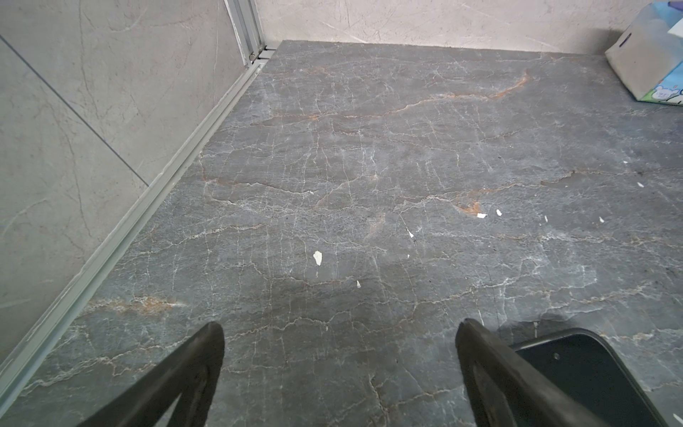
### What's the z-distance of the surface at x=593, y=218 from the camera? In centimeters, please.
about 18.0 cm

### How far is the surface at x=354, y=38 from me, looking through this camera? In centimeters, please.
about 38.0 cm

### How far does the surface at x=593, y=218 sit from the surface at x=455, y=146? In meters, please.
about 0.114 m

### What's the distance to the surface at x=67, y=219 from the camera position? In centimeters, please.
about 21.4 cm

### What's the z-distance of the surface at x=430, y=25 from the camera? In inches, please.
about 13.8 in

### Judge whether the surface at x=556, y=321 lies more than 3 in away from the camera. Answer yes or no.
yes

